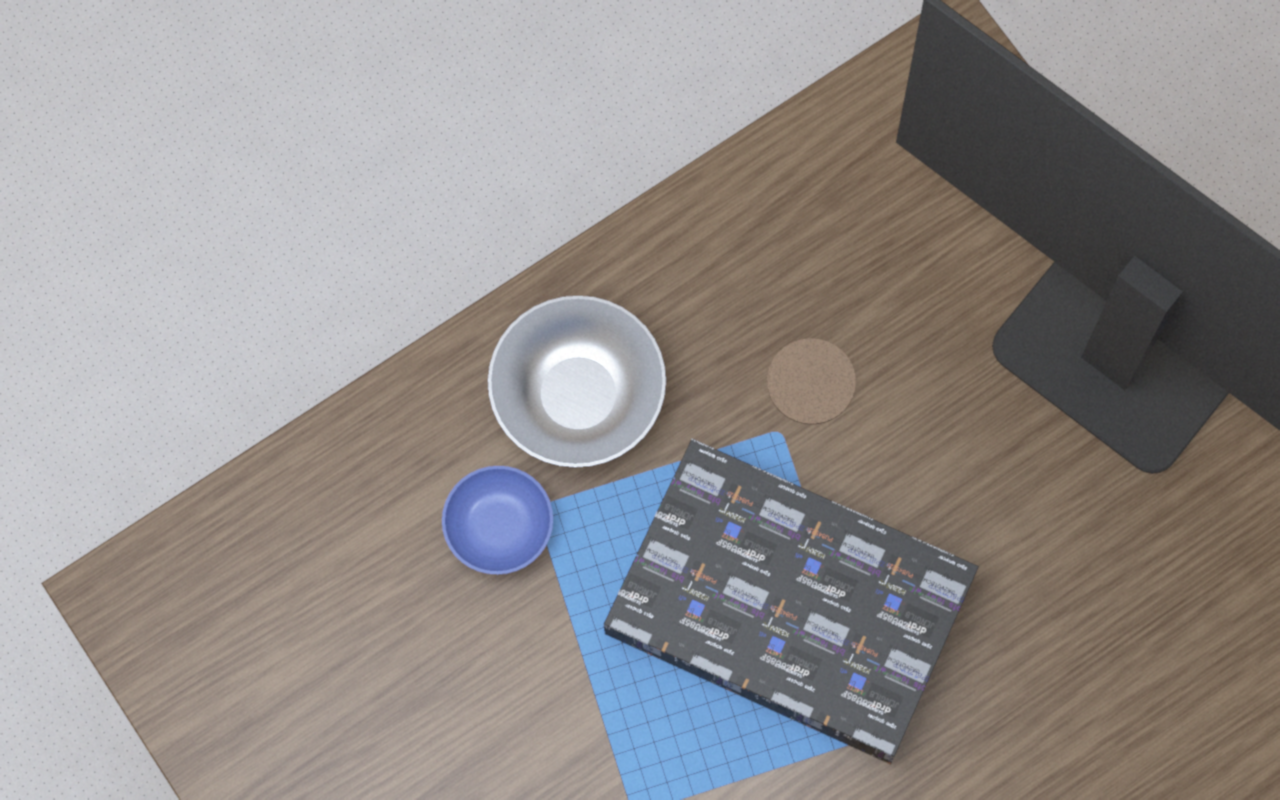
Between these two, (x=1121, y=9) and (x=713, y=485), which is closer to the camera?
(x=713, y=485)

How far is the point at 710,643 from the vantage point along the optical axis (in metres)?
2.889

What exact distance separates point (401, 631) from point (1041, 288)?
0.731m

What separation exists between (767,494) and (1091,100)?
4.239ft

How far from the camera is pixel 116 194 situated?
4.005 m

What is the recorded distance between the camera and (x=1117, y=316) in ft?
9.305

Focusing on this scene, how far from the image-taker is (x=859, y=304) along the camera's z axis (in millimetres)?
3036

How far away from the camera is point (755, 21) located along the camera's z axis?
405.7 cm

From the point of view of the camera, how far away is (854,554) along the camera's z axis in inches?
114.59

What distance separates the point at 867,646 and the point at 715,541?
0.589 feet

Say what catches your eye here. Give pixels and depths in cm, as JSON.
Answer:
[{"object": "monitor", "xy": [1098, 251], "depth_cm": 281.1}, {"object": "box", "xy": [790, 600], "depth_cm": 289.9}]

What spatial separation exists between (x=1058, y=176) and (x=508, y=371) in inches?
23.85

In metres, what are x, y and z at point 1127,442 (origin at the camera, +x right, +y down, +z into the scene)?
(0.486, 0.042, 2.983)

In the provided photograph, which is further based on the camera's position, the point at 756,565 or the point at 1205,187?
the point at 1205,187

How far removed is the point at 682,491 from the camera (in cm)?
293.0

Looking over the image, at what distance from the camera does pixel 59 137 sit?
4028 millimetres

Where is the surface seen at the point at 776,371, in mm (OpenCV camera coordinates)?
(138, -29, 3014)
